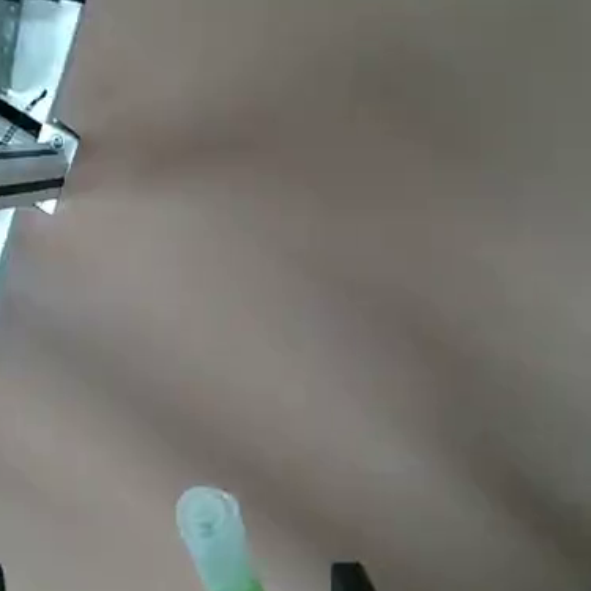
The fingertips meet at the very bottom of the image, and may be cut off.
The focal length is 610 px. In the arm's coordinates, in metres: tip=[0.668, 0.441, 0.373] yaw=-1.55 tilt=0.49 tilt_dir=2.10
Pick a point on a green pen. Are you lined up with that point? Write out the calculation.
Green pen: pixel (210, 522)
Spot straight below the gripper: (401, 277)
Gap right in the picture ~ -0.009 m
Gap up in the picture ~ -0.015 m
Picture right, in the arm's axes = (cos(yaw), sin(yaw)) = (cos(-1.55), sin(-1.55)) = (0.021, -1.000)
Picture up, in the arm's axes = (-sin(yaw), cos(yaw)) = (1.000, 0.021)
Move = gap right * picture right + gap up * picture up = -0.009 * (0.021, -1.000) + (-0.015) * (1.000, 0.021) = (-0.015, 0.009) m
Goal = tip + move = (0.668, 0.441) + (-0.015, 0.009) = (0.653, 0.450) m
Distance to move = sqrt((-0.015)**2 + 0.009**2) = 0.017 m
Lined up (within 0.02 m)? 0.017 < 0.02, so yes
